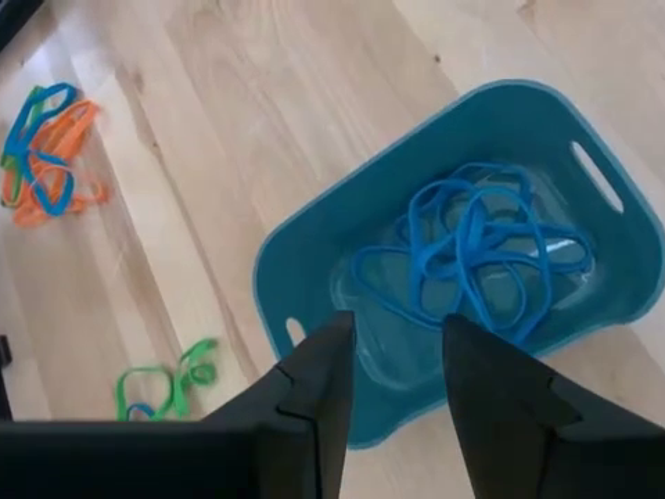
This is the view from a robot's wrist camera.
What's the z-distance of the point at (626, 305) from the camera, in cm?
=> 15.3 centimetres
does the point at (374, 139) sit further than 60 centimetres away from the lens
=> no
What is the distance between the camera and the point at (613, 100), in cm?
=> 20.3 centimetres
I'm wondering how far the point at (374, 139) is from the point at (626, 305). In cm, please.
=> 15.6 centimetres
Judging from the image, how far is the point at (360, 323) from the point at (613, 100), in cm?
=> 16.7 centimetres
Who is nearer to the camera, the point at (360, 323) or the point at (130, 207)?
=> the point at (360, 323)
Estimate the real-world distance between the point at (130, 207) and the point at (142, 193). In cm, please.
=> 1.4 centimetres
